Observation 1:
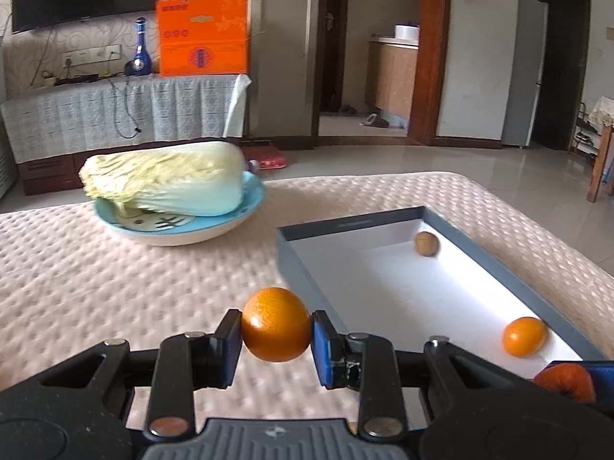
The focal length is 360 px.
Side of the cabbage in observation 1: left.
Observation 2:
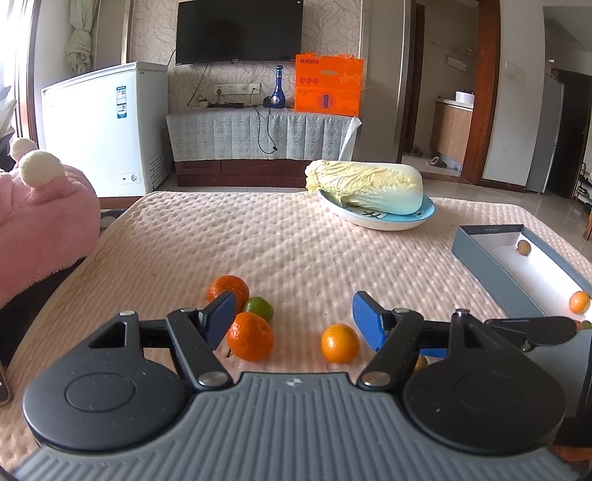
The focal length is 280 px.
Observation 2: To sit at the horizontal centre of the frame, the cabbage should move left.
